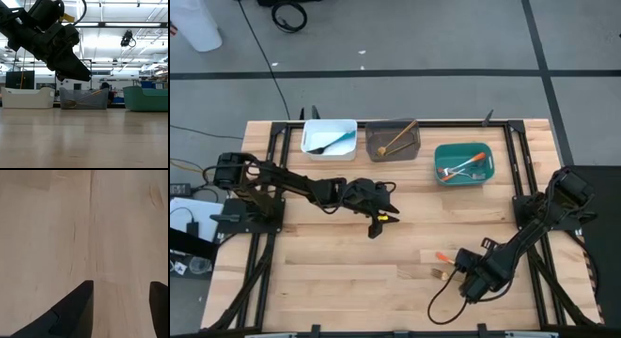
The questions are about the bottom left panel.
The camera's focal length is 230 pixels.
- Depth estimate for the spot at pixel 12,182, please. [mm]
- 258 millimetres
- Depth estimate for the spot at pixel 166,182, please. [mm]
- 312 millimetres
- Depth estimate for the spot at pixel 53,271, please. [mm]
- 205 millimetres
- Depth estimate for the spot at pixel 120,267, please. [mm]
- 219 millimetres
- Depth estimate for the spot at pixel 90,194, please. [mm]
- 270 millimetres
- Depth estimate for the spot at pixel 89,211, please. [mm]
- 254 millimetres
